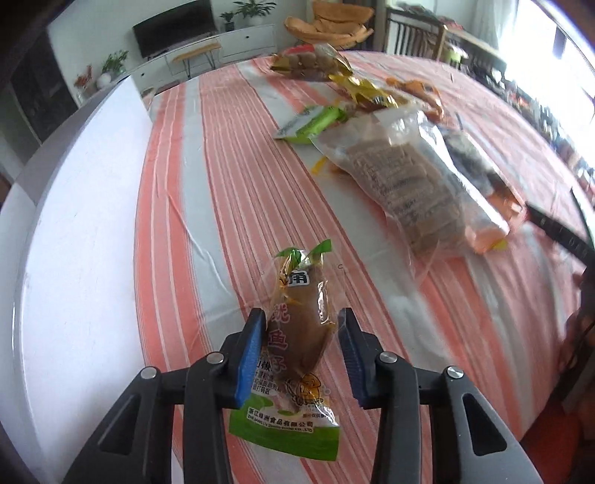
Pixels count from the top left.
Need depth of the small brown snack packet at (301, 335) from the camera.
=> Approximately 4.0 in.
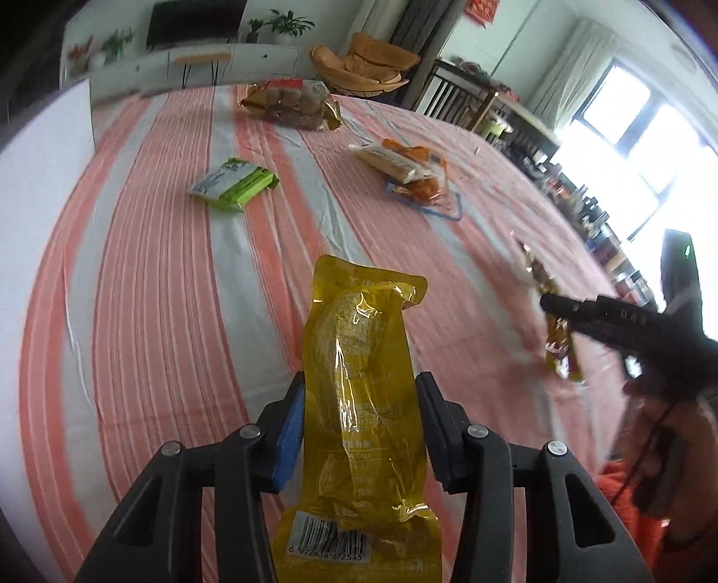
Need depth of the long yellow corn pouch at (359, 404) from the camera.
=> Approximately 4.0 in.
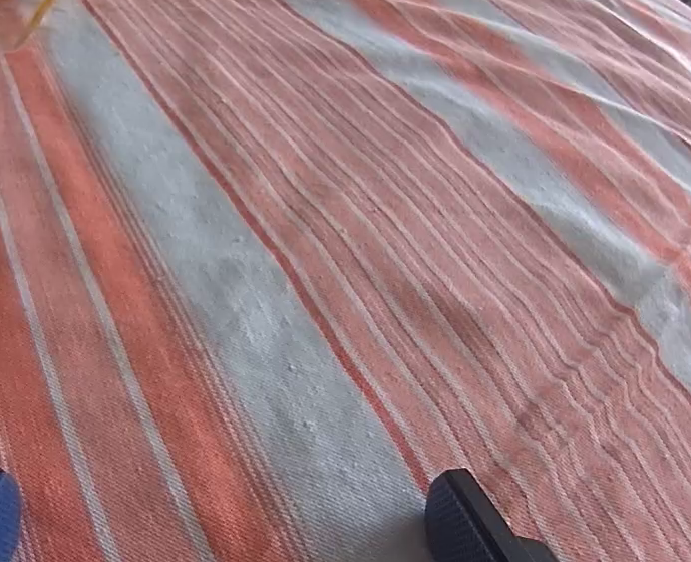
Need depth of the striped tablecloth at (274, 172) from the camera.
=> Approximately 7.5 in.
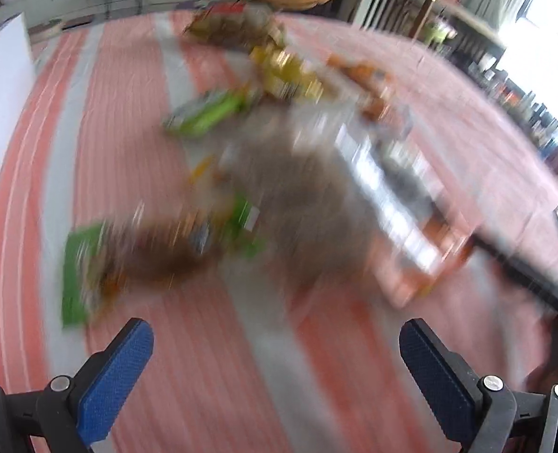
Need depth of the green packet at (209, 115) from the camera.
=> Approximately 8.4 in.
